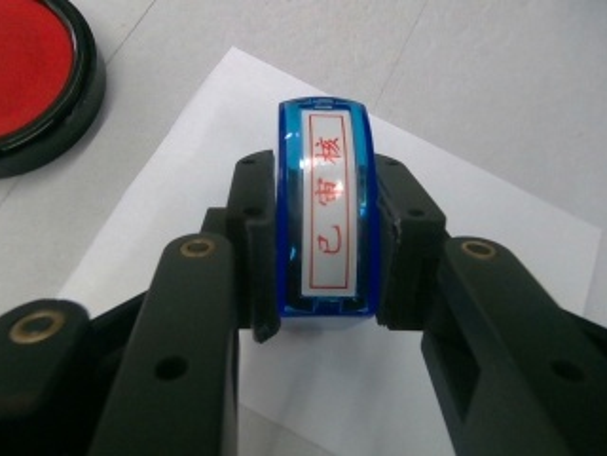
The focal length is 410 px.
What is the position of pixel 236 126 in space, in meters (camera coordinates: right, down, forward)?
(-0.023, -0.035, 0.141)

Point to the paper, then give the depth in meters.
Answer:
[496,202], 0.146 meters

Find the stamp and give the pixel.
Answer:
(323, 213)

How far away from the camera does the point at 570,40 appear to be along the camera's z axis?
170mm

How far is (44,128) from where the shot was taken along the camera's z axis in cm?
12.0

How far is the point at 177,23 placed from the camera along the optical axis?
0.490 feet

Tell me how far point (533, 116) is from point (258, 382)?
0.138m

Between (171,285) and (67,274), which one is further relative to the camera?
(67,274)

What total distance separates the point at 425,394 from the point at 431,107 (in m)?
0.099

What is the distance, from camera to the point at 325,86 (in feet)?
0.491

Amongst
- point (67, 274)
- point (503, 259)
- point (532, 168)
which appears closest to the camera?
point (503, 259)

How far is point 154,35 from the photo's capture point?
0.147 meters

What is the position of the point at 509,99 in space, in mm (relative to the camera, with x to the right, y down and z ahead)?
(78, -49, 158)

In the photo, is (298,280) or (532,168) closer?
(298,280)

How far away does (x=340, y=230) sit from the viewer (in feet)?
0.308

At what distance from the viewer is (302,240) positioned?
0.309 ft

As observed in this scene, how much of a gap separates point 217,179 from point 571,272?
12.3 cm

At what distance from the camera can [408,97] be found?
15.3 centimetres
